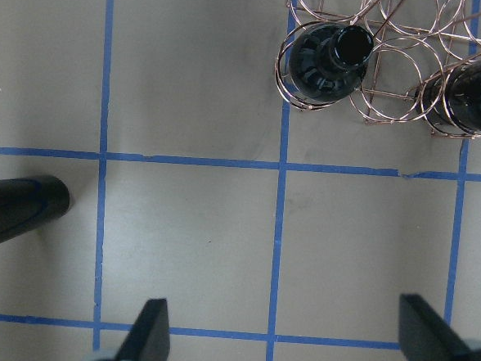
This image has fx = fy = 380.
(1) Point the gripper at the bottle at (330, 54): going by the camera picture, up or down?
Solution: Up
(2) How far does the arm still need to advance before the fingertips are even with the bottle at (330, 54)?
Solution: Approximately 11.8 centimetres
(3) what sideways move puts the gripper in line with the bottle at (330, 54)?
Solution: Right 4.1 centimetres
